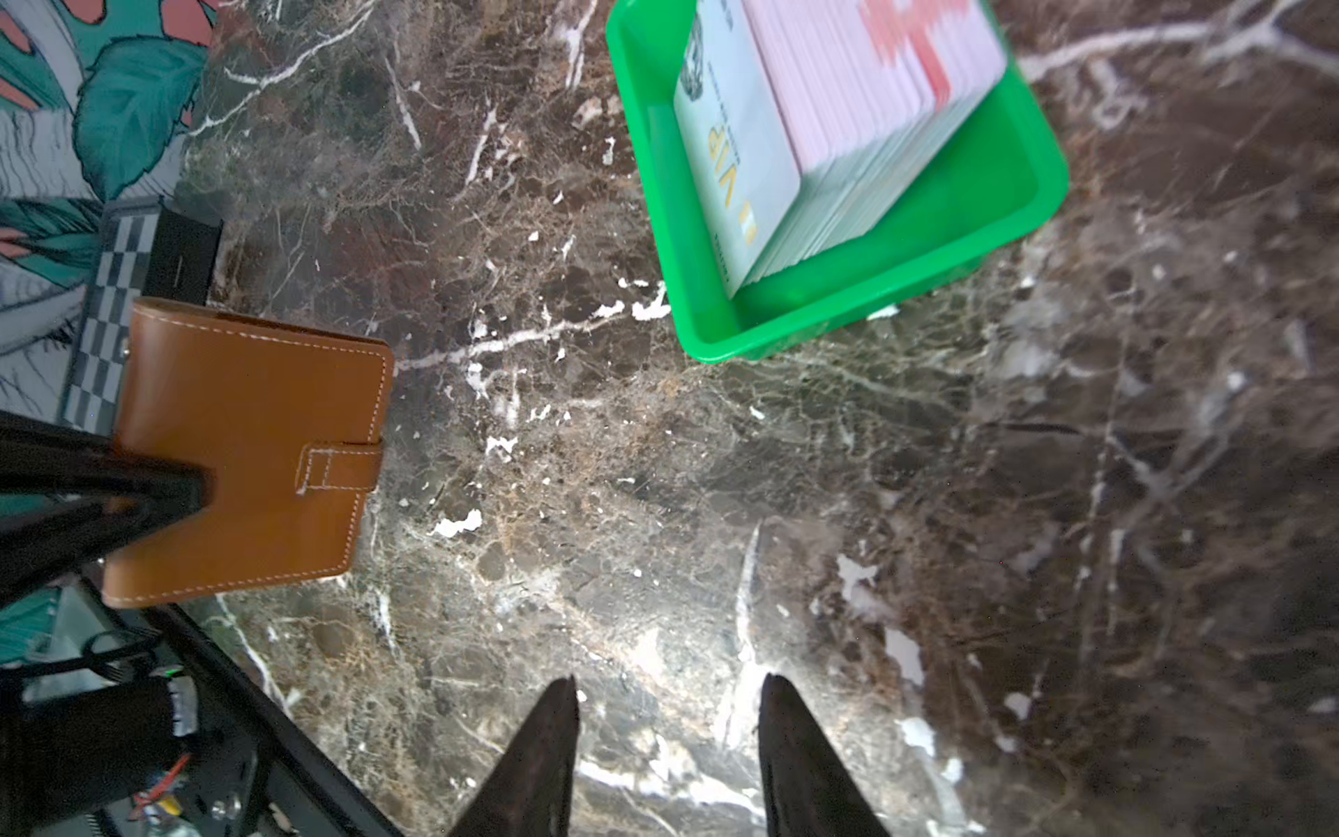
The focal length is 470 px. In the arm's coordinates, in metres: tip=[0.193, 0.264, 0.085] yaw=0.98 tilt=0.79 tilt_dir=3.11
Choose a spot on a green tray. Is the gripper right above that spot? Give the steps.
Green tray: at (992, 187)
Going straight down, the gripper lands at: (762, 631)
Offset right in the picture ≈ 0.074 m
Offset up in the picture ≈ 0.114 m
Picture right, in the arm's axes = (cos(yaw), sin(yaw)) = (cos(0.98), sin(0.98)) = (0.557, 0.830)
Picture up, in the arm's axes = (-sin(yaw), cos(yaw)) = (-0.830, 0.557)
Move = offset right · picture right + offset up · picture up = 0.074 · (0.557, 0.830) + 0.114 · (-0.830, 0.557) = (-0.053, 0.125) m
Target = tip + move = (0.193, 0.264) + (-0.053, 0.125) = (0.140, 0.389) m
Distance to move = √((-0.053)² + 0.125²) = 0.136 m
Lined up (within 0.02 m)? 0.136 ≥ 0.02, so no
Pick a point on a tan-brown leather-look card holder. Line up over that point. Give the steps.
Tan-brown leather-look card holder: at (253, 399)
Going straight down, the gripper lands at: (762, 631)
Offset right in the picture ≈ -0.161 m
Offset up in the picture ≈ 0.078 m
Picture right, in the arm's axes = (cos(yaw), sin(yaw)) = (cos(0.98), sin(0.98)) = (0.557, 0.830)
Picture up, in the arm's axes = (-sin(yaw), cos(yaw)) = (-0.830, 0.557)
Move = offset right · picture right + offset up · picture up = -0.161 · (0.557, 0.830) + 0.078 · (-0.830, 0.557) = (-0.154, -0.090) m
Target = tip + move = (0.193, 0.264) + (-0.154, -0.090) = (0.039, 0.174) m
Distance to move = √((-0.154)² + (-0.090)²) = 0.178 m
Already lined up (within 0.02 m)? 0.178 ≥ 0.02, so no
